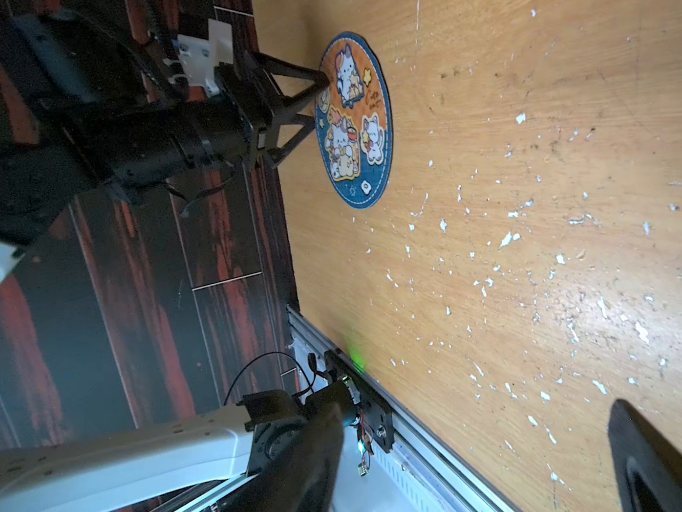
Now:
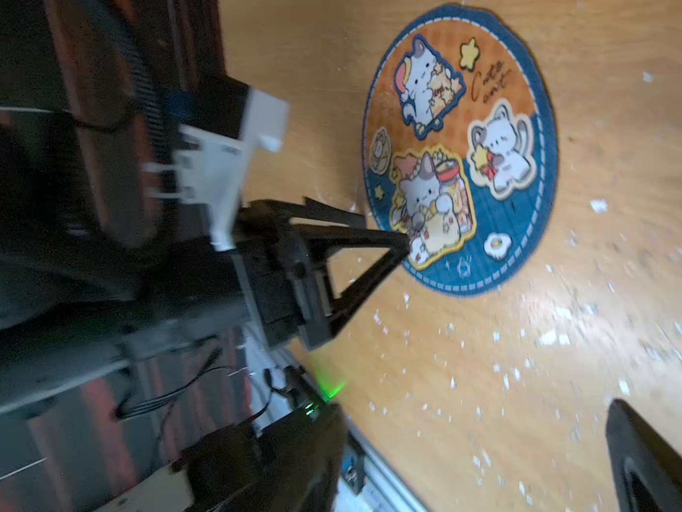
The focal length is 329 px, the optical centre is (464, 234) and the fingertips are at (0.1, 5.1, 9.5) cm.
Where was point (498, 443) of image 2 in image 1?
[486, 352]
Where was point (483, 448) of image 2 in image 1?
[476, 362]
